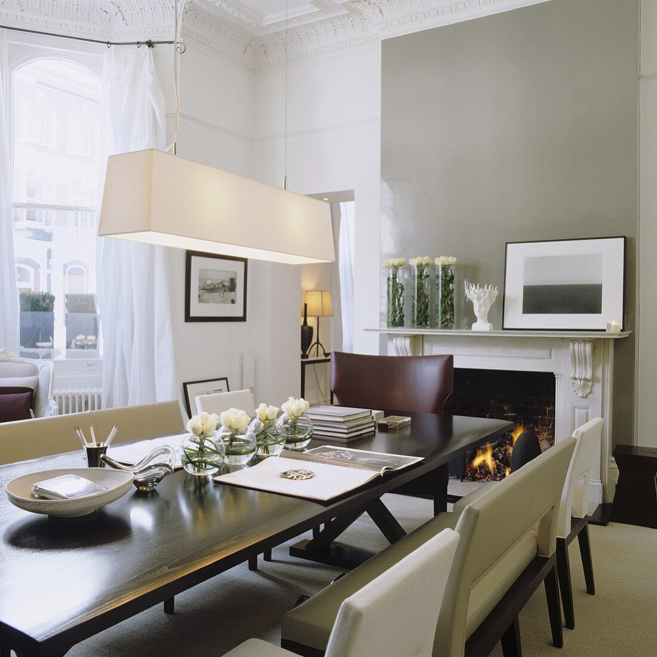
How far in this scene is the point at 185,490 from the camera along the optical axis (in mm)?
1726

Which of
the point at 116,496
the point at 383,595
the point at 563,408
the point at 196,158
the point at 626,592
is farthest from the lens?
the point at 196,158

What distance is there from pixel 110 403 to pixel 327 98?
301 cm

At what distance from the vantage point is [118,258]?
473 cm

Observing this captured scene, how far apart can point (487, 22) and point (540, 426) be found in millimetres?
2874

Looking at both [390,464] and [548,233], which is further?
[548,233]

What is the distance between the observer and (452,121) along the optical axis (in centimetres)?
464

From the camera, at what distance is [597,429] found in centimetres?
241

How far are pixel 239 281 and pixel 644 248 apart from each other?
3130mm

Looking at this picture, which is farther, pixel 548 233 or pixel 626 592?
pixel 548 233

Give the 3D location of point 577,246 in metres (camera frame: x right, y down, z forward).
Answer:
(1.62, -0.54, 4.11)

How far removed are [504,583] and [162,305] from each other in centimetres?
354

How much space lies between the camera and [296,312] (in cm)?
586

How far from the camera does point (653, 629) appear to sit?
239cm

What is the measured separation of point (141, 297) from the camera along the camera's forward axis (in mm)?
4703

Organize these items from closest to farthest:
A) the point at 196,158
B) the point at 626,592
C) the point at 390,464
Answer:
1. the point at 390,464
2. the point at 626,592
3. the point at 196,158

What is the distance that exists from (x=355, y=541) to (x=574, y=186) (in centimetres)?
267

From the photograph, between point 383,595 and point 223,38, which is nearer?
point 383,595

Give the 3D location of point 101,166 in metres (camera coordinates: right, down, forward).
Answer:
(-1.69, -1.20, 4.71)

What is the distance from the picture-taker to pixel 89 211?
4852mm

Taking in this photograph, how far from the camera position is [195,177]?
1995mm

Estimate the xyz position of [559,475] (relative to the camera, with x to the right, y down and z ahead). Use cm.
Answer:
(72, 45, 196)

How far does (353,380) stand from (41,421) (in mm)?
1938
